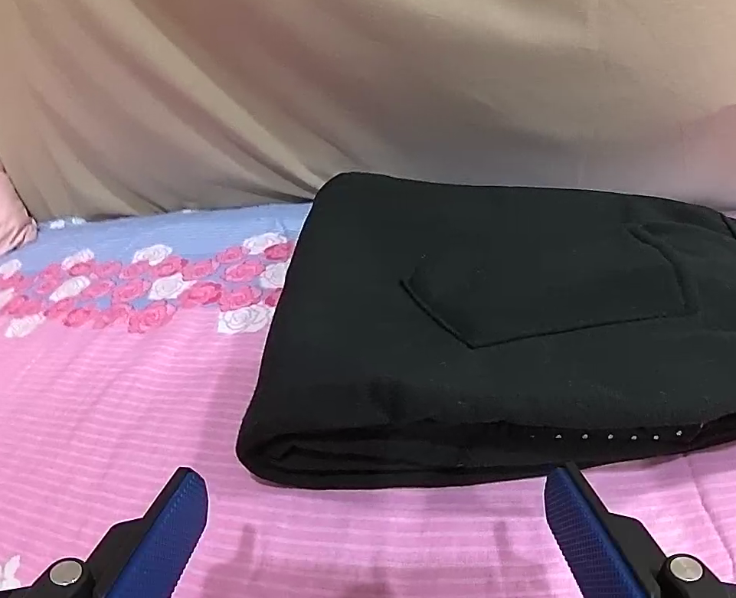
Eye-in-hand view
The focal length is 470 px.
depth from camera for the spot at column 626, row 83 Roughly 0.296 m from the viewpoint.
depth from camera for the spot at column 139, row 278 Roughly 0.346 m from the viewpoint.
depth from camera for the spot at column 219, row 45 Roughly 0.328 m from the viewpoint.
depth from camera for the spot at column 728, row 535 Roughly 0.137 m from the viewpoint.
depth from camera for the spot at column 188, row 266 Roughly 0.354 m from the viewpoint.
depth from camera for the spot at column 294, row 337 Roughly 0.207 m from the viewpoint.
